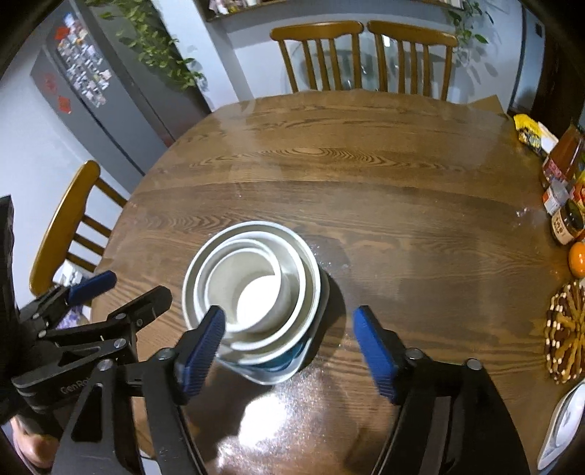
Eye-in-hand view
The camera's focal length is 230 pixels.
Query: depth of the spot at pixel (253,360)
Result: Depth: 6.6 inches.
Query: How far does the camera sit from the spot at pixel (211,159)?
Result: That's 16.6 inches.
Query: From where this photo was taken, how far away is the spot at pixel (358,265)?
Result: 10.1 inches, roughly.
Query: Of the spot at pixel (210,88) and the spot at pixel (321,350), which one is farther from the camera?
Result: It's the spot at pixel (210,88).
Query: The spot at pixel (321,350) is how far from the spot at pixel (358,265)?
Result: roughly 4.2 inches
